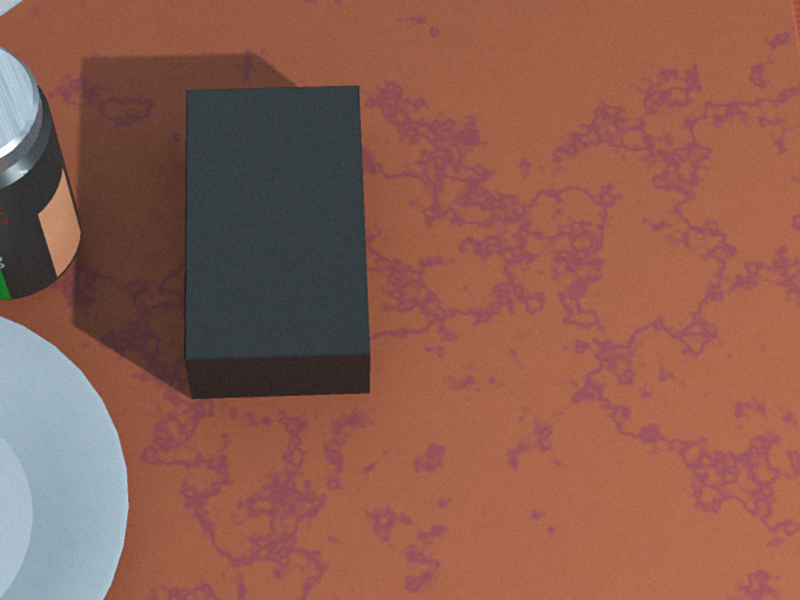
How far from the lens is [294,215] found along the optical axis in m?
0.862

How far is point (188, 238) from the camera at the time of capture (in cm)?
85.6

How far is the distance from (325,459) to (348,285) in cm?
8.0

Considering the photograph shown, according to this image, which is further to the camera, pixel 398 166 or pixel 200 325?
pixel 398 166

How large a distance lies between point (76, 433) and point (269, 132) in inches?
6.53

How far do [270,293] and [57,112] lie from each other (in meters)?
0.171

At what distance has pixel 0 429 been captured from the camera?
855 mm

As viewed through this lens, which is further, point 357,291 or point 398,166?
point 398,166

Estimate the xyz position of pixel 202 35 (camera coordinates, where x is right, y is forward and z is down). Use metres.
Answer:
(-0.101, 0.959, -0.135)

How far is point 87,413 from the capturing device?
0.845 m

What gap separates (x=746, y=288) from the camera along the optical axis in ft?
2.952

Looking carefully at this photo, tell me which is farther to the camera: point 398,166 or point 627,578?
point 398,166

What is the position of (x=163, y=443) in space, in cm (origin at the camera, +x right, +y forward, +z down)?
(-10.8, 85.8, 6.5)

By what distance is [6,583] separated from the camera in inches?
32.40

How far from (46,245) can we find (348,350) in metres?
0.148

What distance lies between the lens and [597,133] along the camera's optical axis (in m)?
0.937

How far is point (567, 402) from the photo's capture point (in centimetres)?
87.1

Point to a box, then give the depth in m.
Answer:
[275,243], 0.855 m
